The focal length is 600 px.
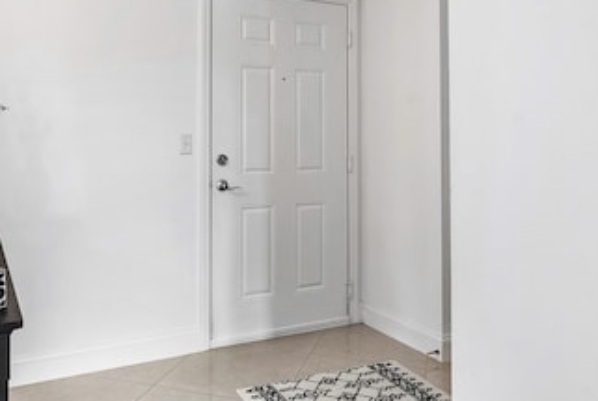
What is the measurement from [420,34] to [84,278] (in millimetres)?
2235

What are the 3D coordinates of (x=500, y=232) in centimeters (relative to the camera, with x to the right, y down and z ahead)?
(47, 7, 144)

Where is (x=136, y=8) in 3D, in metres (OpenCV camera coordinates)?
(-0.85, -1.00, 3.06)

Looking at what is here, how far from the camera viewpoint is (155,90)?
316 cm

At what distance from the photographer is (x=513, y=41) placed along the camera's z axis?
1.37 m

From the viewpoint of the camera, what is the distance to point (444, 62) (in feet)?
10.9

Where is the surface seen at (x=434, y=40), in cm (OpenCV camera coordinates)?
(75, -89, 329)

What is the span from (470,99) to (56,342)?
2.40m

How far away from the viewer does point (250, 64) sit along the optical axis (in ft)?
11.2

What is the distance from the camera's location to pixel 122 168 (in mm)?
3109

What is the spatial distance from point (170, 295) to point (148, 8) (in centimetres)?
153

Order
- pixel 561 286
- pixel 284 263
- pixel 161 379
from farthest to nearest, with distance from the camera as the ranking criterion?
pixel 284 263
pixel 161 379
pixel 561 286

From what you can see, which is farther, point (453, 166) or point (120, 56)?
point (120, 56)

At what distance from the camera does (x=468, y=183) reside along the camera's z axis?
1.50 meters

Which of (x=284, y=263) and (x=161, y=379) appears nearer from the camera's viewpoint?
(x=161, y=379)

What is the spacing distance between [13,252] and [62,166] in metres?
0.46

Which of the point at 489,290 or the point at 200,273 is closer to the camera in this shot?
the point at 489,290

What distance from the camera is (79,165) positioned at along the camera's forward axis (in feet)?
9.82

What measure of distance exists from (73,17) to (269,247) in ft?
5.47

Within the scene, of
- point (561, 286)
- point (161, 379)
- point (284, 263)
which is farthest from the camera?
point (284, 263)

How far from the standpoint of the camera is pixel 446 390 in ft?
9.69

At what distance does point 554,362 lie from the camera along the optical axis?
1353 millimetres

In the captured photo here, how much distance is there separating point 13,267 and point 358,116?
2.17 meters
